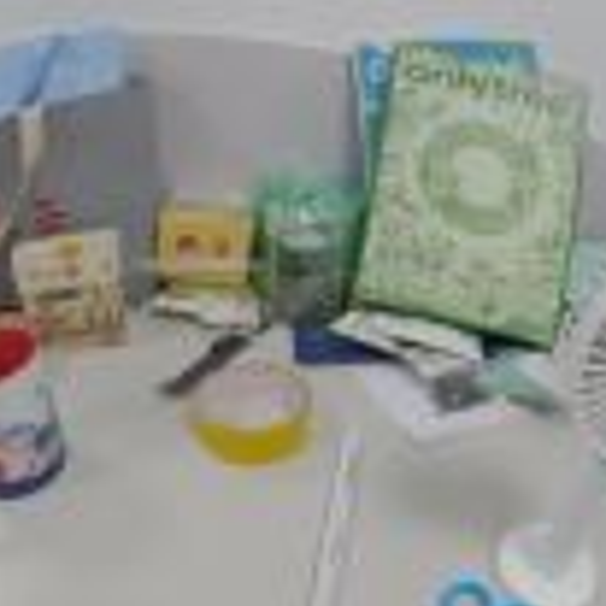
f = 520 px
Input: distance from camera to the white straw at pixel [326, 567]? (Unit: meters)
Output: 0.255
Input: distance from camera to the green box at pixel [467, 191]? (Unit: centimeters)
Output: 47.5
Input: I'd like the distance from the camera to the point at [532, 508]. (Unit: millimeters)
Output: 313
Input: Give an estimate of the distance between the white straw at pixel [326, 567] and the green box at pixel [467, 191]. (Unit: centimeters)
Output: 36.8
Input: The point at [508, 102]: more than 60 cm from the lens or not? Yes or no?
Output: No.
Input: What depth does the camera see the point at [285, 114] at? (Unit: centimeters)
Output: 56.2
